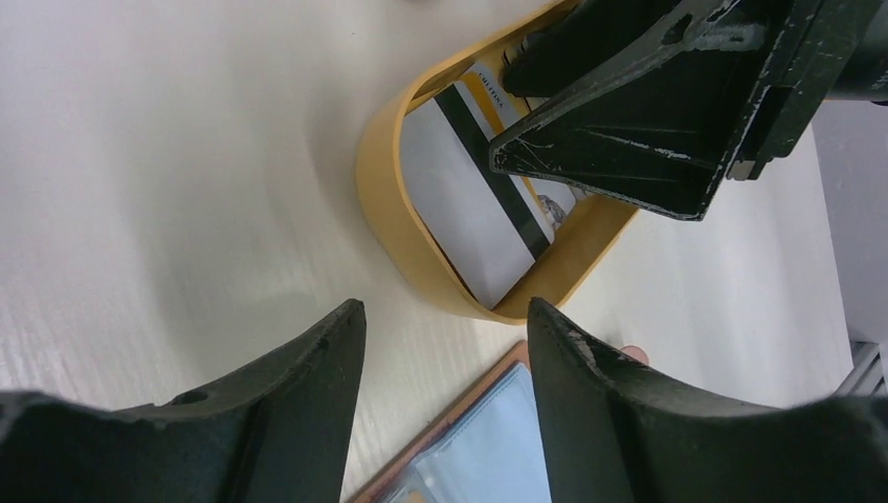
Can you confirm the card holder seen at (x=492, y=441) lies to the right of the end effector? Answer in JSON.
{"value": true}
